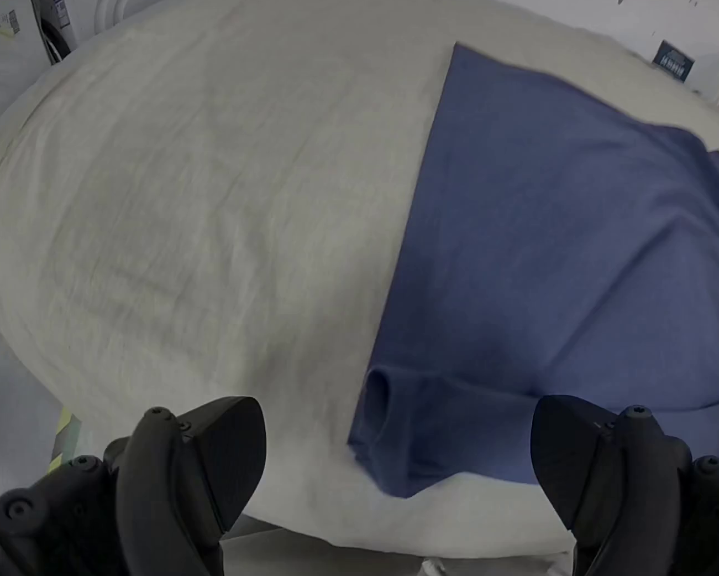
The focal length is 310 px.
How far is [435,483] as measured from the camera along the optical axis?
13.2 centimetres

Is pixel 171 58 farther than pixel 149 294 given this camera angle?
Yes

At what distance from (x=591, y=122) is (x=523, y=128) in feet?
0.409

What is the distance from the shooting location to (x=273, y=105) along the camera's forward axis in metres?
0.246

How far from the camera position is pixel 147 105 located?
256 millimetres

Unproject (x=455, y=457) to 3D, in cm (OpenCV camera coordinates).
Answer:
(4.3, 8.4, 13.4)

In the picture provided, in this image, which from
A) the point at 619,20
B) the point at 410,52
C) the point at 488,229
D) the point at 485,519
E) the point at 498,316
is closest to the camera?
the point at 485,519

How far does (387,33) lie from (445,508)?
1.636ft

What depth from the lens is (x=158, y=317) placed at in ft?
0.528

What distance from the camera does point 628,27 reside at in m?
0.505

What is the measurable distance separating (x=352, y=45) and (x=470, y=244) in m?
0.308

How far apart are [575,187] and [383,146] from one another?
0.167 meters

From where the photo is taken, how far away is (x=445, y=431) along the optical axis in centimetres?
13.6

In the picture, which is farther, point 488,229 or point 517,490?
point 488,229

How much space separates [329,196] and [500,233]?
4.58 inches

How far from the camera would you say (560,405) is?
8.3cm

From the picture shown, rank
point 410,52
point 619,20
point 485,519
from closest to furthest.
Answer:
point 485,519 → point 410,52 → point 619,20

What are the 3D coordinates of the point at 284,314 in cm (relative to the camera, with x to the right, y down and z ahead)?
(-4.0, 1.4, 16.5)

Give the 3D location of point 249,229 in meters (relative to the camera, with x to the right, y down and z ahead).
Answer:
(-0.070, -0.035, 0.188)

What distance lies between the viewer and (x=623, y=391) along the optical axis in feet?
0.462

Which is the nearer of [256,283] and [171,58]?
[256,283]

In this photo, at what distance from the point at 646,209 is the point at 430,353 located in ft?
0.869

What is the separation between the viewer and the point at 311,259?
0.587 ft
